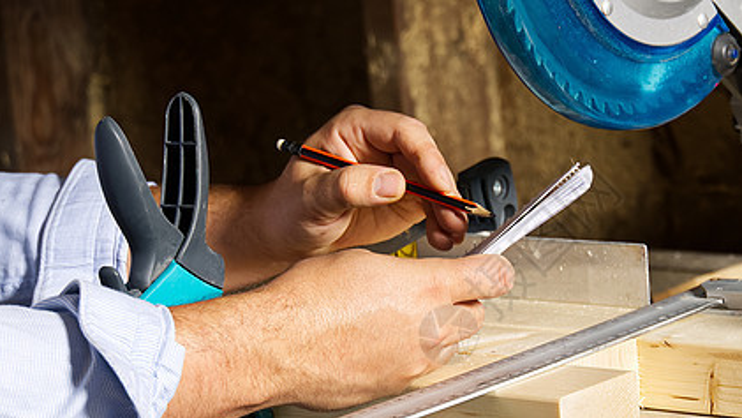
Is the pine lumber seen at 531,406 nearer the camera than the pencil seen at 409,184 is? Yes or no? yes
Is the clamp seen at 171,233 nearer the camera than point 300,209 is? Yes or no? yes
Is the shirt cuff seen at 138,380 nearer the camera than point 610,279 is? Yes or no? yes
